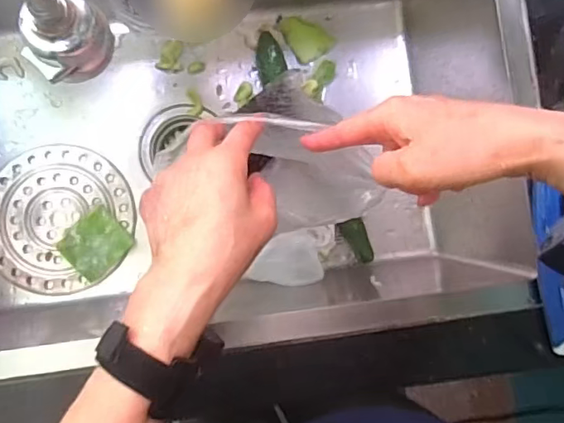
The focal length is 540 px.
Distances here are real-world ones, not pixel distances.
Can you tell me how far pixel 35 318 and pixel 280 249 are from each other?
291mm

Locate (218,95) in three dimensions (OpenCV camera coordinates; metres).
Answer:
(-0.080, -0.143, 0.652)

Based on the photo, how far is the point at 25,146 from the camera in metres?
0.622

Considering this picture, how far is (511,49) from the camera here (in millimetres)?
513

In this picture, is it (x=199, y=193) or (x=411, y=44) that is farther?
(x=411, y=44)

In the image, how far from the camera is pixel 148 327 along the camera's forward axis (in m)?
0.315

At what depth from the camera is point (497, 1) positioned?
509 mm

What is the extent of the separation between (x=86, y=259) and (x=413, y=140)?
42.3 cm

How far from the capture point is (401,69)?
68.2 cm

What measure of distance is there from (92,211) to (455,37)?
45.1cm

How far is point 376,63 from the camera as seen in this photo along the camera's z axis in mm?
682

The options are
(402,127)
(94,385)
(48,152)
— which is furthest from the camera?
(48,152)

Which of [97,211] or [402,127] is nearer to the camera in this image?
[402,127]

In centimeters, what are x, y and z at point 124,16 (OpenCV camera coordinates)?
(-14.4, -17.9, 47.5)

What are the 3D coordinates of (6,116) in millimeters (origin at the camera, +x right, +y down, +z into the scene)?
(-326, -113, 614)

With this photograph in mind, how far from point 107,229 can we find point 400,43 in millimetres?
424

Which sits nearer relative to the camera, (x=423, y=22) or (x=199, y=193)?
(x=199, y=193)

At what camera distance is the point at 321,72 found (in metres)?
0.654

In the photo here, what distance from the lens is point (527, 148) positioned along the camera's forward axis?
312mm

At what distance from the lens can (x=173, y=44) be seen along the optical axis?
63.6 cm

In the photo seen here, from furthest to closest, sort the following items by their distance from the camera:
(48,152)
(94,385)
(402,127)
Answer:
(48,152), (402,127), (94,385)

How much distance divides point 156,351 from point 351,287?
0.396m

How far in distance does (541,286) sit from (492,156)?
0.758ft
